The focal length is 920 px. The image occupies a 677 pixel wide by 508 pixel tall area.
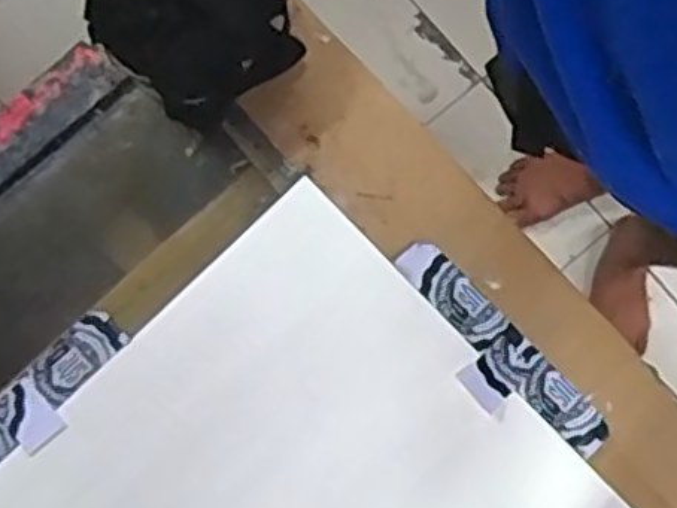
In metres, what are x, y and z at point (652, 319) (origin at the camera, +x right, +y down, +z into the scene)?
(0.451, 0.096, 1.294)

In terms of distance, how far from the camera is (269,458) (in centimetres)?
55.0

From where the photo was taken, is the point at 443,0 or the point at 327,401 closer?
the point at 327,401

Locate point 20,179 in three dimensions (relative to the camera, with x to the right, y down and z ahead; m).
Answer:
(-0.198, -0.048, 0.598)

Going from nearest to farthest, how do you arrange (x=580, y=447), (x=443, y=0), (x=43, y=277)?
(x=580, y=447)
(x=43, y=277)
(x=443, y=0)

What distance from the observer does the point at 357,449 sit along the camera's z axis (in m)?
0.546

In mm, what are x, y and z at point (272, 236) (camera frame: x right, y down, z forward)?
(-40, -11, 570)

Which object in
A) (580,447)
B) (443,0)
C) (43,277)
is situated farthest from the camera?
(443,0)

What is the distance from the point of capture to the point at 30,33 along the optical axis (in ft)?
5.014

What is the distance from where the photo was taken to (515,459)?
1.752 feet

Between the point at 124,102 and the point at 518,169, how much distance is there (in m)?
0.851

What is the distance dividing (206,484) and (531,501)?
186 mm

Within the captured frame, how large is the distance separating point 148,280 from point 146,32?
17.1 centimetres

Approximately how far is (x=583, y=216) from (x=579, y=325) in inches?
32.05

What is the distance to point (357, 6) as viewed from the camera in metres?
1.410

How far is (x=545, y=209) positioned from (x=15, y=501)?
92.9 centimetres

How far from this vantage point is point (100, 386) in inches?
22.37

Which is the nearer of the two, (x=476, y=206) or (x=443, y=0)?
(x=476, y=206)

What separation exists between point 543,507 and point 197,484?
19.8 centimetres

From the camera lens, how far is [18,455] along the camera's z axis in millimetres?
569

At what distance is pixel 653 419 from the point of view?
1.727 ft

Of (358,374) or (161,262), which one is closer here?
(358,374)

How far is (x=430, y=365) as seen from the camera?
546 mm
